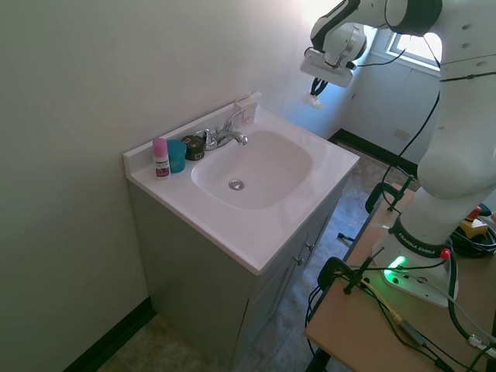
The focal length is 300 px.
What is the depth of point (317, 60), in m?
1.097
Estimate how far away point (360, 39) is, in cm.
93.2
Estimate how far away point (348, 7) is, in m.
0.787
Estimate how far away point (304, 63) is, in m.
1.114
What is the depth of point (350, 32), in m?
0.928
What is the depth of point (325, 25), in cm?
88.5
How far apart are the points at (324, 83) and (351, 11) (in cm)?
38.8
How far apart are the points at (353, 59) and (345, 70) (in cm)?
13.0
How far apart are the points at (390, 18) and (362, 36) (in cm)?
21.2
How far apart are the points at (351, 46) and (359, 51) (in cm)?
3.2
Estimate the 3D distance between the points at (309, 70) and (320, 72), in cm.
4.1
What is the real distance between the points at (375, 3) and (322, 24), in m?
0.195
